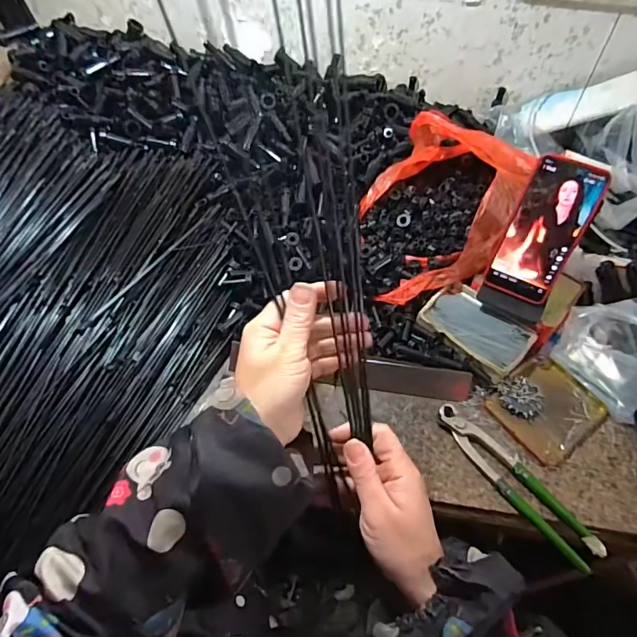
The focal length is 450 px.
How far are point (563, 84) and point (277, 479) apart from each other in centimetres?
82.3

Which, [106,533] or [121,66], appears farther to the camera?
[121,66]

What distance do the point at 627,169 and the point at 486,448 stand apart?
1.589 ft

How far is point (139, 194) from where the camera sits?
2.096ft

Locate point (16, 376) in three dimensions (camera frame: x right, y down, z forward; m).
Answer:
(-0.327, 0.063, 0.498)

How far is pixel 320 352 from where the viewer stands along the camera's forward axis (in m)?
0.353

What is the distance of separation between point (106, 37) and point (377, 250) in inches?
24.06

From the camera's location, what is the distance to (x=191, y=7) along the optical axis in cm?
75.5

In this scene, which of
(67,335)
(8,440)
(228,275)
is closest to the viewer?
(8,440)

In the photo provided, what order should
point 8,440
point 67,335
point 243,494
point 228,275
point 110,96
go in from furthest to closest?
1. point 110,96
2. point 228,275
3. point 67,335
4. point 8,440
5. point 243,494

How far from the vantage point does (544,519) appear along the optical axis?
461 millimetres

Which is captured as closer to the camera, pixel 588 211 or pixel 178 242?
pixel 588 211

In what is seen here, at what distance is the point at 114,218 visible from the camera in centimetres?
61.0

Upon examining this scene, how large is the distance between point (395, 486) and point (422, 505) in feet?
0.072

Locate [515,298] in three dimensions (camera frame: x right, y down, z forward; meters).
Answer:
(0.248, -0.025, 0.564)

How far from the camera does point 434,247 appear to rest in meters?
0.603

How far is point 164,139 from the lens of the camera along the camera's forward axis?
2.359 ft

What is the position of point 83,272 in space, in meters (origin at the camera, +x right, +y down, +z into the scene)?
(-0.291, -0.057, 0.566)

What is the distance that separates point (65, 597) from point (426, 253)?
51.3 cm

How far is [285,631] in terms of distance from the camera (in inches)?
22.10

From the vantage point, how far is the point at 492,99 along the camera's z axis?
79.5 cm

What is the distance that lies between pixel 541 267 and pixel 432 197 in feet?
0.667
